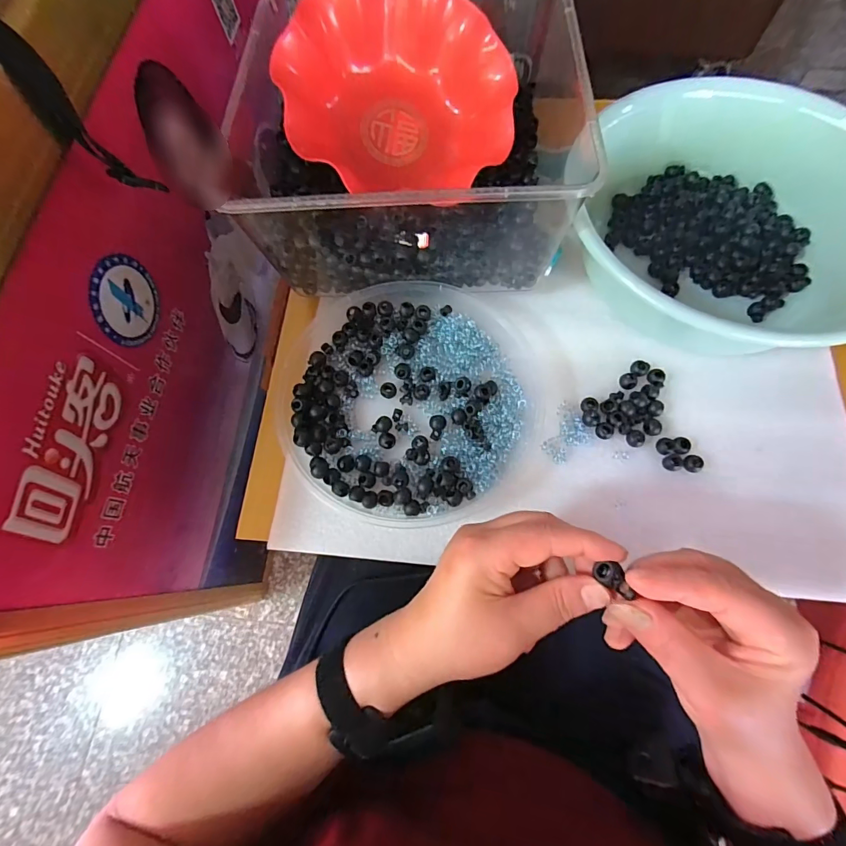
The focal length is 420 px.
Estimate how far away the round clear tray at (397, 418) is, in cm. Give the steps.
Endpoints: (282, 408), (543, 408)
Physical span ≈ 24.3 cm
Span in pixels = 543 − 282 = 261 px
Distance from the camera = focal length × physical span ÷ span in pixels = 420 × 24.3 ÷ 261 = 39.1 cm
